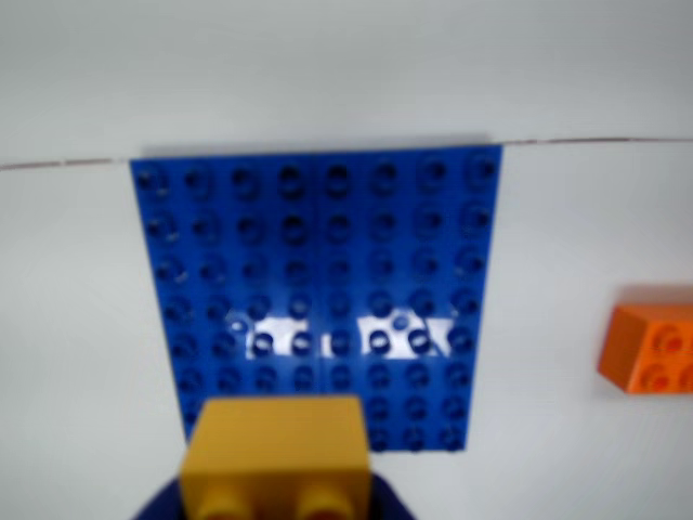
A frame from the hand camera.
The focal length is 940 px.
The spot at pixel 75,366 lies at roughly 29.7cm from the camera.
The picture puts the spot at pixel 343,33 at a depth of 26.9cm.
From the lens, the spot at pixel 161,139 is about 27.5cm away.
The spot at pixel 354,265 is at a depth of 28.8cm.
